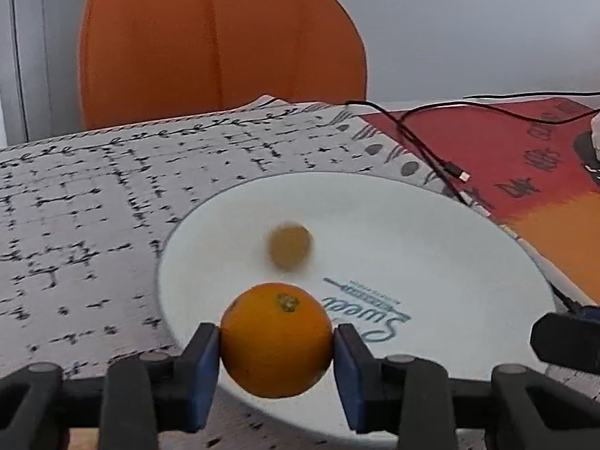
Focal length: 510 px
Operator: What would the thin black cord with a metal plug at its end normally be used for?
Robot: It is normally used to charge or connect an electronic device.
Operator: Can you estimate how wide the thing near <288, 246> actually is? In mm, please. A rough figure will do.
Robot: 28
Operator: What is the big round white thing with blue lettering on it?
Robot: A plate
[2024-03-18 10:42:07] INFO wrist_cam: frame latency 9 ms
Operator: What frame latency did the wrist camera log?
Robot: 9 ms
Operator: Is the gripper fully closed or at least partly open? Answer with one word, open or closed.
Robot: Open
